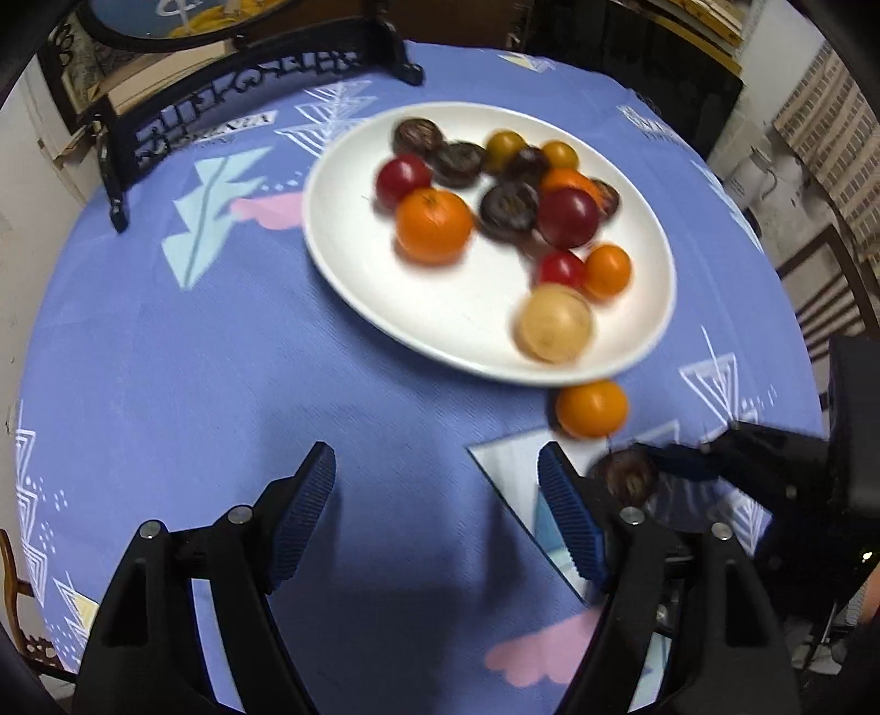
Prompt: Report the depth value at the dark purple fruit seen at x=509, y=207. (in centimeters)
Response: I'd say 19.1 cm.

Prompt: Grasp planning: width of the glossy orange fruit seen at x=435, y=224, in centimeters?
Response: Close to 4.2 cm.

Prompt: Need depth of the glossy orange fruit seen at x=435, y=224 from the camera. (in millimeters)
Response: The camera is 167 mm from the glossy orange fruit seen at x=435, y=224.

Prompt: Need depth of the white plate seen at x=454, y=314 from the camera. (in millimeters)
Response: About 185 mm.

